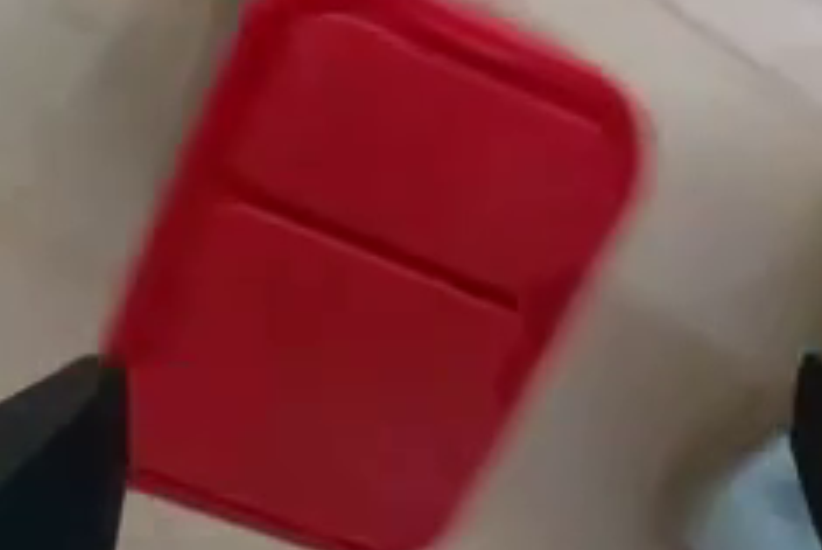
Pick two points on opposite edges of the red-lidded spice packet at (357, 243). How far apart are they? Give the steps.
Physical size: about 4.9 cm
Opposite edges: (175, 170), (561, 326)
Apparent size = sqrt((561 - 175)^2 + (326 - 170)^2) = 416 px
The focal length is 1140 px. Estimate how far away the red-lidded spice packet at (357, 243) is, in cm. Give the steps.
Depth = focal length * physical size / apparent size = 1140 * 4.9 / 416 = 13.4 cm
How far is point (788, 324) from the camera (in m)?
0.224
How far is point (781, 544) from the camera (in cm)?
18.8
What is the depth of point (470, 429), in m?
0.141
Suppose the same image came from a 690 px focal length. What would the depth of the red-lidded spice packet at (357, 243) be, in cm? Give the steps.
Depth = focal length * physical size / apparent size = 690 * 4.9 / 416 = 8.1 cm
